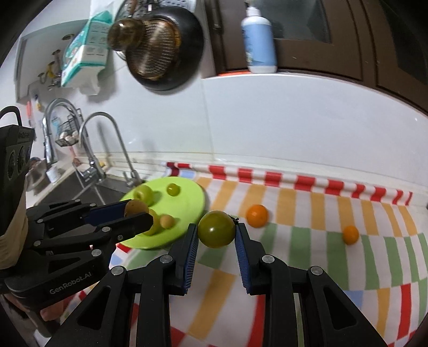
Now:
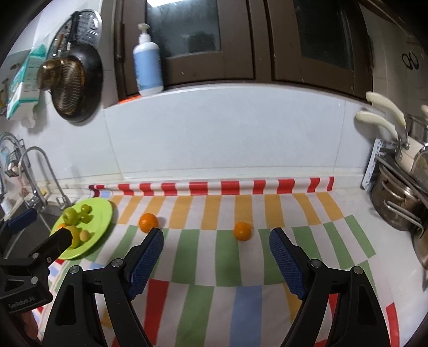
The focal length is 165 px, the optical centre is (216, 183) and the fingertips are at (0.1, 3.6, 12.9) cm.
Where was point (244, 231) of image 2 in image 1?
[355, 235]
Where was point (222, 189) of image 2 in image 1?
[326, 188]
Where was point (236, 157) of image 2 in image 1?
[343, 156]
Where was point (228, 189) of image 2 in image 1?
[331, 189]
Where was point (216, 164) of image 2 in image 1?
[324, 160]
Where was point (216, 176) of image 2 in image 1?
[321, 173]
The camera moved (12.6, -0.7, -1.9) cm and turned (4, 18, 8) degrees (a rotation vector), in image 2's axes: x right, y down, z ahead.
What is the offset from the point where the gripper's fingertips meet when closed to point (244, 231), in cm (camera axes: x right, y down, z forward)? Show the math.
Match in image 1: (355, 235)
Lens distortion: too large to triangulate
Estimated depth ≈ 27.2 cm
Right of the camera ≈ 4.7 cm
Down from the camera ≈ 8.1 cm
Offset = (right, down, depth) - fingertips = (4.7, 8.1, 27.2) - (0.1, 3.6, 12.9) = (4.6, 4.5, 14.3) cm
Between the fingers? no
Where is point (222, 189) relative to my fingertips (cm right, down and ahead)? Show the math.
Match in image 1: (326, 188)
Lens distortion: too large to triangulate
Estimated depth ≈ 39.1 cm
Right of the camera = (x - centre x) * depth / focal length = (222 - 216) * 39.1 / 165 = 1.4 cm
Down from the camera = (y - centre y) * depth / focal length = (189 - 183) * 39.1 / 165 = 1.4 cm
Offset = (right, down, depth) - fingertips = (1.4, 1.4, 39.1) - (0.1, 3.6, 12.9) = (1.3, -2.2, 26.2) cm
Between the fingers? no
